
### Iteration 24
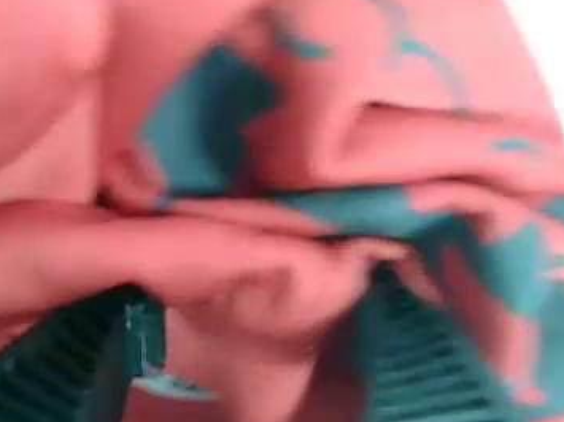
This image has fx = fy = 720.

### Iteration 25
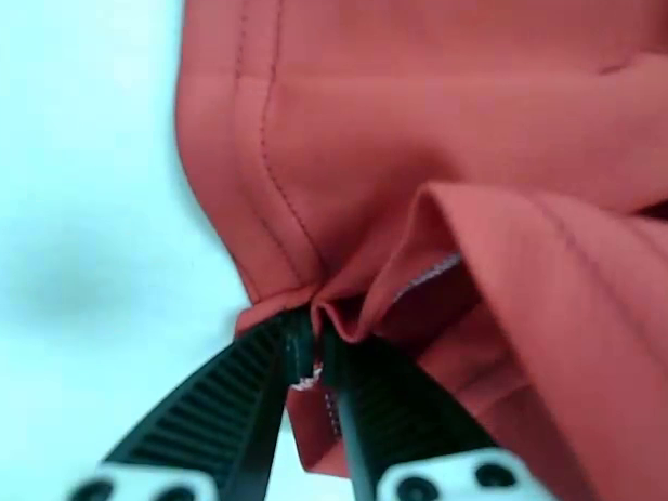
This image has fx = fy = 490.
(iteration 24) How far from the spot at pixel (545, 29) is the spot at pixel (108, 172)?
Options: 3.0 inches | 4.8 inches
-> 3.0 inches
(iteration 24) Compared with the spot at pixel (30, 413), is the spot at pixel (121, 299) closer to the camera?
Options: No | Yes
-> No
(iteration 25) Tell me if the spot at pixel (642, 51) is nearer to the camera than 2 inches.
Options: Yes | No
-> No
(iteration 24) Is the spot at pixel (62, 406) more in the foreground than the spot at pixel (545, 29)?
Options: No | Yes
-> Yes
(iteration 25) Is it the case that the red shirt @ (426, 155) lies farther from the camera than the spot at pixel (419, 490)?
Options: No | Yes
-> Yes
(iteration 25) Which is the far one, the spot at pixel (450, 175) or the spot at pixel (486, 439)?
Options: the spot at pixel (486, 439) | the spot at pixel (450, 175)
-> the spot at pixel (450, 175)
